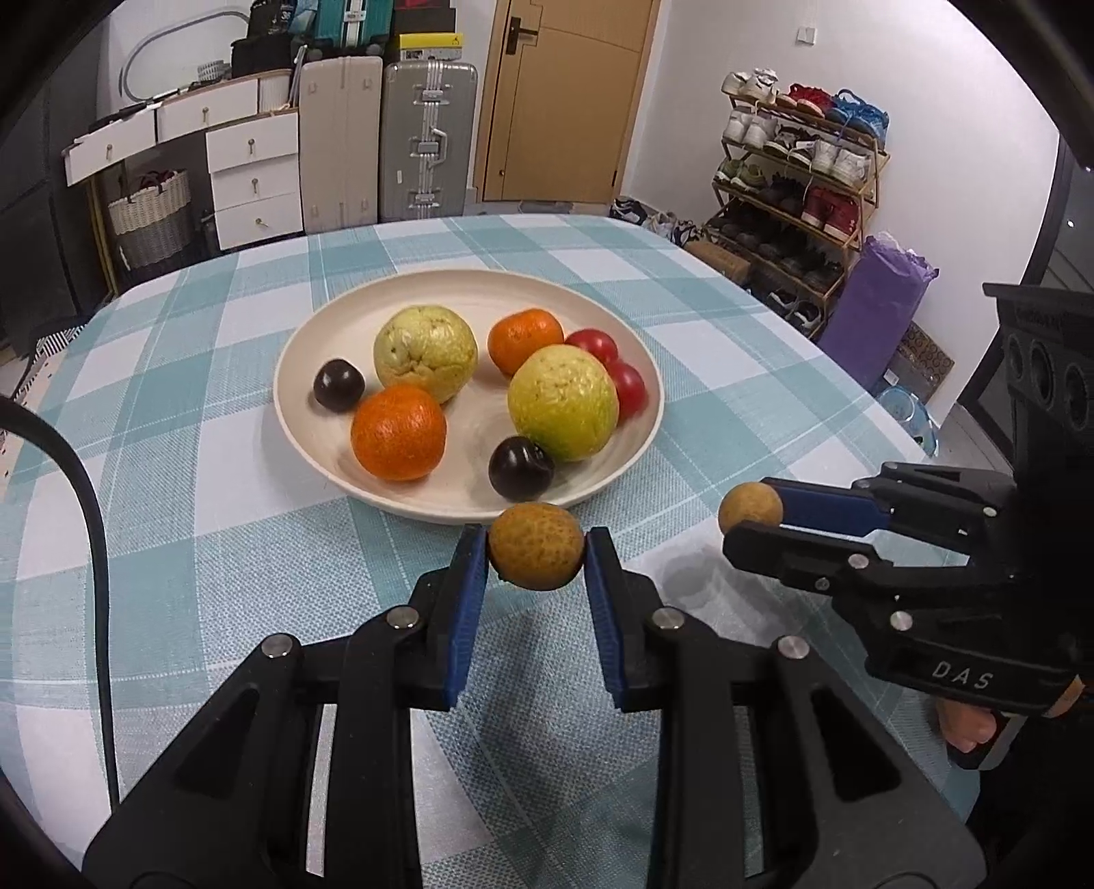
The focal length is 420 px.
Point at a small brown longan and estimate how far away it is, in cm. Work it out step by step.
Location: (537, 556)
Opposite edges: (487, 542), (583, 550)
Size in the image = √((583 − 487)² + (550 − 542)²) = 96 px
Actual size ≈ 2.8 cm
Depth = focal length × actual size / size in the image = 420 × 2.8 / 96 = 12.2 cm
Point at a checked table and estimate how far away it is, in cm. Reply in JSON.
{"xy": [206, 479], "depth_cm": 15.7}
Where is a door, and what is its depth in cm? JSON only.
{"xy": [561, 103], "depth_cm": 177.6}
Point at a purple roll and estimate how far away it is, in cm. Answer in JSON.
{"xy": [876, 308], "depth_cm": 103.5}
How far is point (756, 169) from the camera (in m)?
1.343
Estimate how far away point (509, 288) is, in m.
0.277
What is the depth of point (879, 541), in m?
0.185
